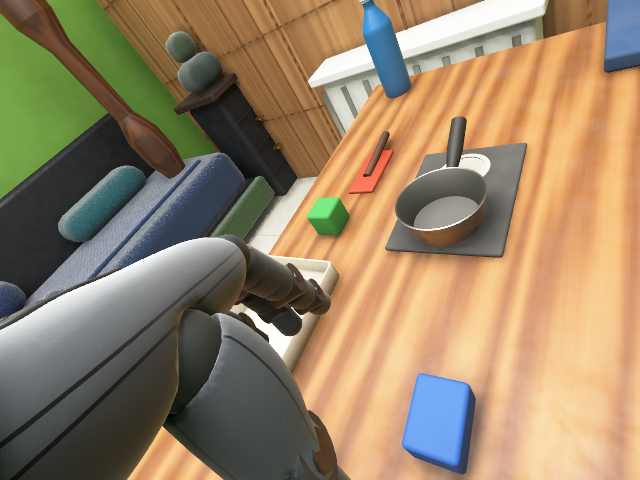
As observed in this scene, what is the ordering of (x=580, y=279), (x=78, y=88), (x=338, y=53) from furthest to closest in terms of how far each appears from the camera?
(x=78, y=88), (x=338, y=53), (x=580, y=279)

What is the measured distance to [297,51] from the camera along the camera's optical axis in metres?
1.592

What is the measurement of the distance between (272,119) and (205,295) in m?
2.053

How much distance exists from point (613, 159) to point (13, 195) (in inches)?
97.61

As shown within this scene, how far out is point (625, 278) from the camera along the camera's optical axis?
1.122 ft

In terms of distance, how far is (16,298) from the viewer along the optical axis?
5.573ft

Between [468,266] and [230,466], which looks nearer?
[230,466]

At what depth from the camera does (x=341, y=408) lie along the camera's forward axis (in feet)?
1.282

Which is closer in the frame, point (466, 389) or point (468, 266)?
point (466, 389)

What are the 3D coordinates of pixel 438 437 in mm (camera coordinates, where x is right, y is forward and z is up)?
(102, 296, -169)

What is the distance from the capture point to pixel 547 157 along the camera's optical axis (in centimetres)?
49.2

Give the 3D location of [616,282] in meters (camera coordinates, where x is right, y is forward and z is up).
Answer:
(0.295, 0.344, -0.042)

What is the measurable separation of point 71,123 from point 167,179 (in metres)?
0.769

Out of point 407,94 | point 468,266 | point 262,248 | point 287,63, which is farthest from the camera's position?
point 262,248

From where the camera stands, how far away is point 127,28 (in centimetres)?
195.1

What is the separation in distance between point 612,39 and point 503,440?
2.086 ft

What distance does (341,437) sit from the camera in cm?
37.0

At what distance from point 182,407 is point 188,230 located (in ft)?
6.136

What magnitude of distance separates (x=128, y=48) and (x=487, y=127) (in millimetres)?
2684

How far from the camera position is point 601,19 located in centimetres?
105.1

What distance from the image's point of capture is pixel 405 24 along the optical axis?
1.298 meters

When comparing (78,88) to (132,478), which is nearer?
(132,478)

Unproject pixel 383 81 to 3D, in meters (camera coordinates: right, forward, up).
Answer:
(0.151, 0.821, 0.377)
